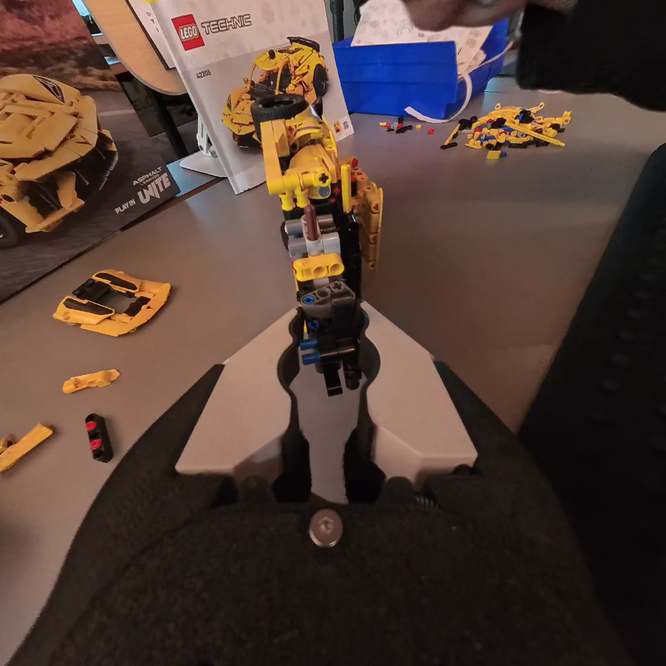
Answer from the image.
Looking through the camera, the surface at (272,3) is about 36.7 centimetres away.
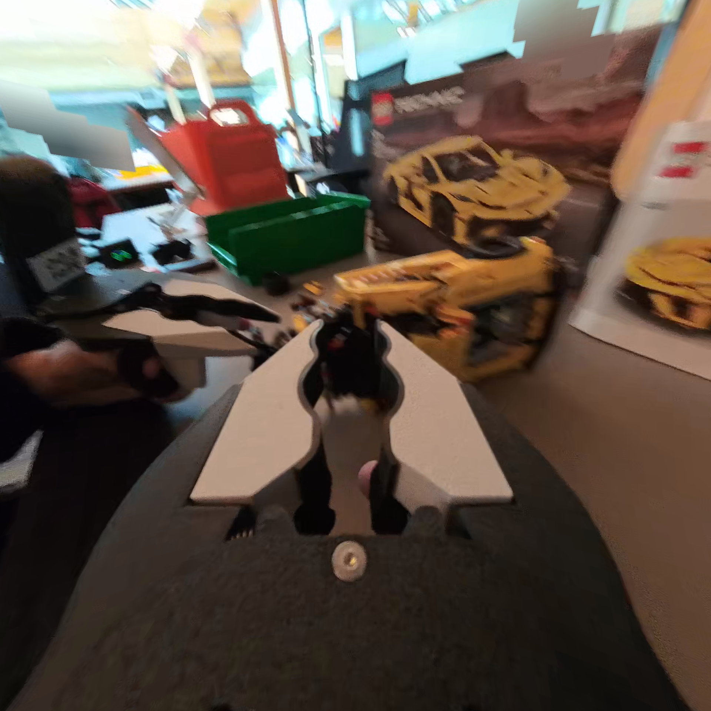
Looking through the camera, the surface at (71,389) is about 26.9 centimetres away.
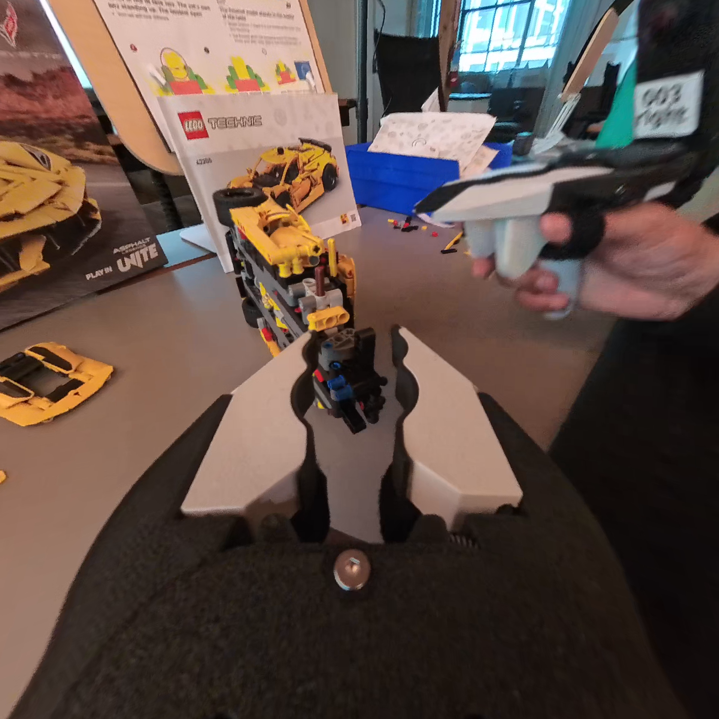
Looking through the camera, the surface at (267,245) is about 17.8 centimetres away.
